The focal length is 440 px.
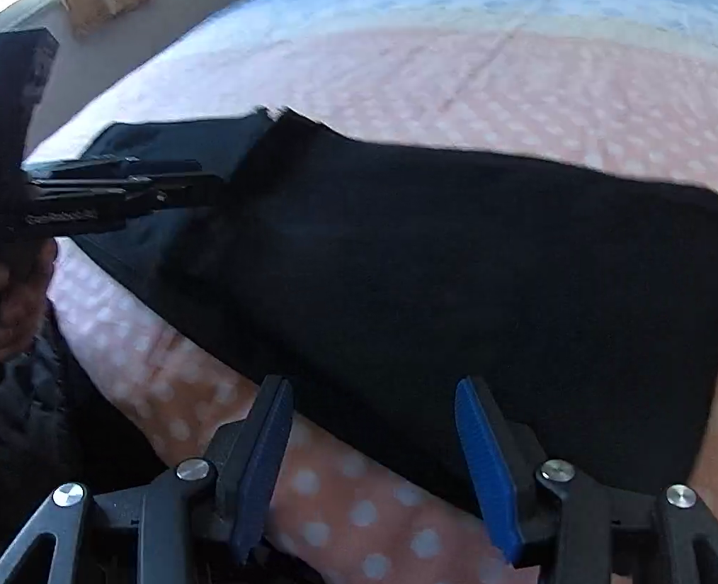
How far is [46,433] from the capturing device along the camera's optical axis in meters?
0.23

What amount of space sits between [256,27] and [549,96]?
563mm

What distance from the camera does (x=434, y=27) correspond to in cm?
41.3

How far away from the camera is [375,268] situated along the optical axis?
0.20 metres

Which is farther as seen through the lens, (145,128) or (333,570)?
(145,128)

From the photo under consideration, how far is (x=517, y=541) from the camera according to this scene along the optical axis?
62mm

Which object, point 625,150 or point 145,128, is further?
point 145,128

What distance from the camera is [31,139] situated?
3.682 feet

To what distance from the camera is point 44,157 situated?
0.54 meters

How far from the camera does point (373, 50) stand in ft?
1.33

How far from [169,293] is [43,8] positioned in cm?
158.9

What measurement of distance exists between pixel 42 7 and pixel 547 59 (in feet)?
5.41

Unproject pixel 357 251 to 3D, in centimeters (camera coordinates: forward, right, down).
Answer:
(20.4, -0.1, -1.9)

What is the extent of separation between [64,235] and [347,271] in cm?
13.5

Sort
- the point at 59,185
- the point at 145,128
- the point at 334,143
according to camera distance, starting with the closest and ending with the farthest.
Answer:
the point at 59,185 → the point at 334,143 → the point at 145,128

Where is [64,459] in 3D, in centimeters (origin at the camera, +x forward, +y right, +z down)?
(21.8, -19.0, 10.9)

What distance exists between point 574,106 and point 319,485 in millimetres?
271

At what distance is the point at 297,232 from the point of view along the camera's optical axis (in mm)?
221

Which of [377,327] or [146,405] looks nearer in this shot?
[377,327]

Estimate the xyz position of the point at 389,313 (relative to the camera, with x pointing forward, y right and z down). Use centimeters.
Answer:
(18.0, 1.3, 0.9)

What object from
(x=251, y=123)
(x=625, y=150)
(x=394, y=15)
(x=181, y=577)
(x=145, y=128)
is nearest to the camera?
(x=181, y=577)

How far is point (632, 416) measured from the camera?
0.12 meters

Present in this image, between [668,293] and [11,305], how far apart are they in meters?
0.31
